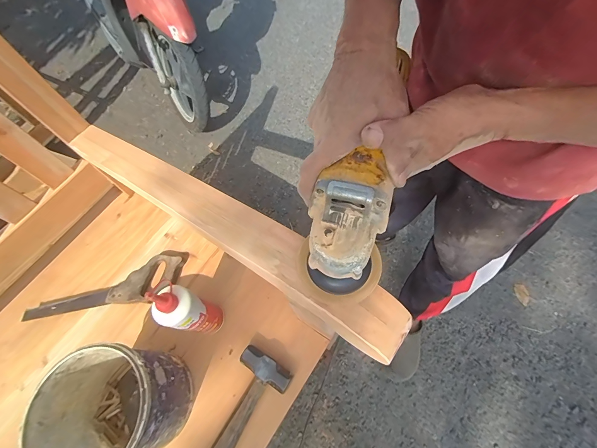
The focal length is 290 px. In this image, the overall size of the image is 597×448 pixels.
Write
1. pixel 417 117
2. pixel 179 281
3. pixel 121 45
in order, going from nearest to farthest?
pixel 417 117 < pixel 179 281 < pixel 121 45

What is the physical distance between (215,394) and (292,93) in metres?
1.642

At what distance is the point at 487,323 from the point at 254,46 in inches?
84.09

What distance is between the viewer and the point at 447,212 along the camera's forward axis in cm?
63.1

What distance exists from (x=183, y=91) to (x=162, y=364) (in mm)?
1420

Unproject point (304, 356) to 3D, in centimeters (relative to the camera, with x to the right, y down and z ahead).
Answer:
(1.2, 26.3, 58.7)

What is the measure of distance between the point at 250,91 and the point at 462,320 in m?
1.648

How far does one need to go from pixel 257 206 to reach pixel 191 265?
68.2 cm

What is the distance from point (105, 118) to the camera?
1.866m

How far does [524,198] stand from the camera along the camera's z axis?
45.2cm

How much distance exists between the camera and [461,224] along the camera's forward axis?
59.5cm

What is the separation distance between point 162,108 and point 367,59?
6.234 ft

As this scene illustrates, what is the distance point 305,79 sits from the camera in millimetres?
1822

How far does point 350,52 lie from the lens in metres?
0.259

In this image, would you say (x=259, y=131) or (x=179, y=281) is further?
(x=259, y=131)

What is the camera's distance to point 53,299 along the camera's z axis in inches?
27.44

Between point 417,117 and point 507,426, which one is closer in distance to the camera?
point 417,117

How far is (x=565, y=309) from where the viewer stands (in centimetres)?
111.4

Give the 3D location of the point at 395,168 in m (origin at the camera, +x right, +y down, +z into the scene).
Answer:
(0.089, -0.051, 0.270)

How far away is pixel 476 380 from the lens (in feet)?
3.212

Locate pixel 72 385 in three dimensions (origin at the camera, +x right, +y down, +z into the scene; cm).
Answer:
(-38.7, 27.7, 50.3)

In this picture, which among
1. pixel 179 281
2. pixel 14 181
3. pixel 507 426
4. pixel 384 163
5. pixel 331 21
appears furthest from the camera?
pixel 331 21

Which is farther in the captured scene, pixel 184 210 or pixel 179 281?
pixel 179 281
